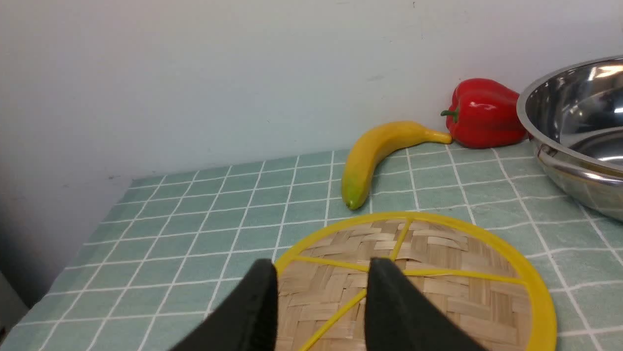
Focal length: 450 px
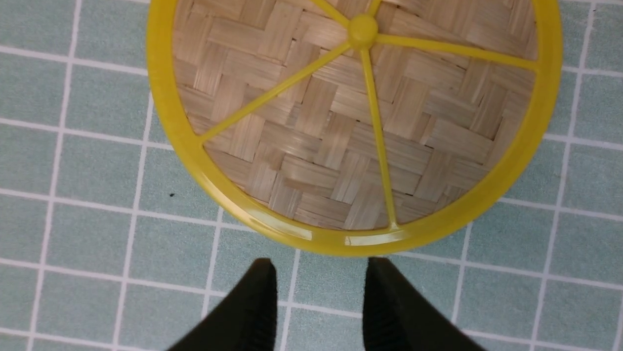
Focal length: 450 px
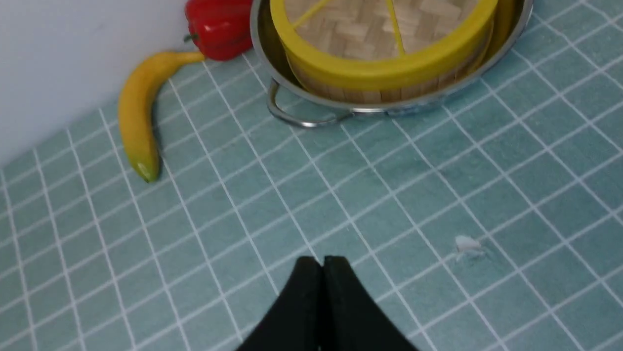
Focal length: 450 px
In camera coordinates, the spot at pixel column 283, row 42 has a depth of 43.0 cm.
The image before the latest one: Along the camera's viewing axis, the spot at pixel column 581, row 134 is 25.4 cm out.
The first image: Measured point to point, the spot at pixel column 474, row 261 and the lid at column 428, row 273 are 4.2 cm apart.
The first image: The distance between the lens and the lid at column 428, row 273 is 32.8 cm.
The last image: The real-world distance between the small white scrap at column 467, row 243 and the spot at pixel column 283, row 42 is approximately 25.2 cm.
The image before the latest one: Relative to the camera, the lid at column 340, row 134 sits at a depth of 22.6 cm.
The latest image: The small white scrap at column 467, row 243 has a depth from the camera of 39.1 cm.
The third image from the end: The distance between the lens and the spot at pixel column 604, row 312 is 30.8 cm.
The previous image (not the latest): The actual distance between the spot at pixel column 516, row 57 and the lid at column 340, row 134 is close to 10.1 cm.
